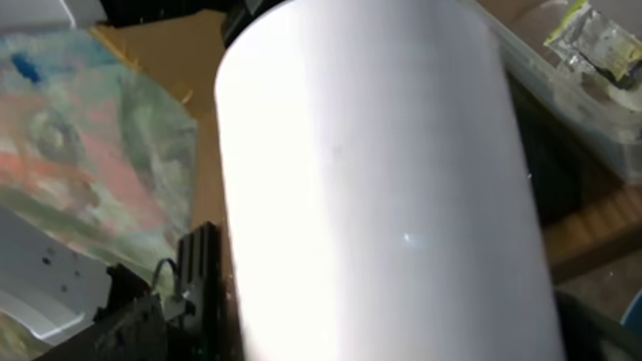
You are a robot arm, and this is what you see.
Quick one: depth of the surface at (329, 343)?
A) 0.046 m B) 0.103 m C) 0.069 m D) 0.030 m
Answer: C
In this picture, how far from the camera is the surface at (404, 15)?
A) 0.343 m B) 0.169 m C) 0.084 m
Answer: C
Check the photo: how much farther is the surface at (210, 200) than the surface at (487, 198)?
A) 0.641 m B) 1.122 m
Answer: A
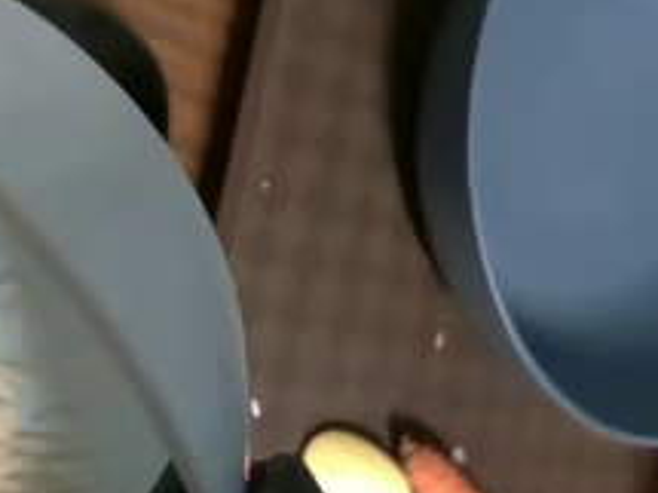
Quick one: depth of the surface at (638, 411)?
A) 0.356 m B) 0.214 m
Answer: A
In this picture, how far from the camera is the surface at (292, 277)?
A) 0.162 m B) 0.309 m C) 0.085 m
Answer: B
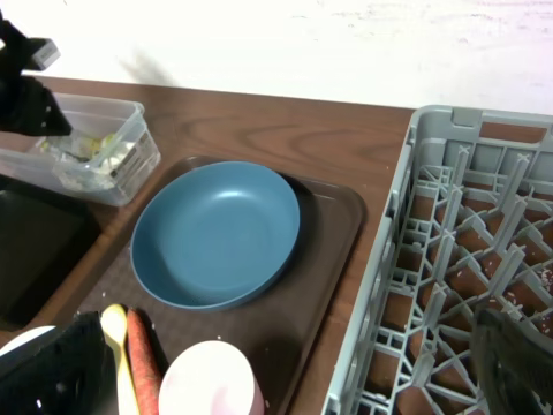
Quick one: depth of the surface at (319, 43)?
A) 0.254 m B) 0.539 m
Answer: B
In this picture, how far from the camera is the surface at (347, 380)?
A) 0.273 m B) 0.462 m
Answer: A
